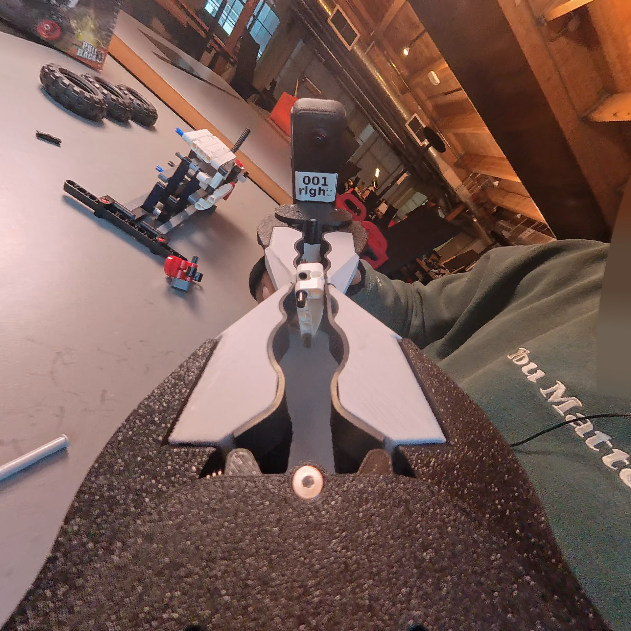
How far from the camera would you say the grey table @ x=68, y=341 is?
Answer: I'd estimate 5.8 in.
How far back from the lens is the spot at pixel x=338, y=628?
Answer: Depth: 1.4 in.
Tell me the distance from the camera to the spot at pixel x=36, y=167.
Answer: 8.3 in from the camera.
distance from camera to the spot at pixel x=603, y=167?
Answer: The camera is 131.3 in from the spot at pixel x=603, y=167.
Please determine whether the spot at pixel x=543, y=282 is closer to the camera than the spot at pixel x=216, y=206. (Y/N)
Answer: Y
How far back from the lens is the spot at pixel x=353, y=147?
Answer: Around 191.6 in.
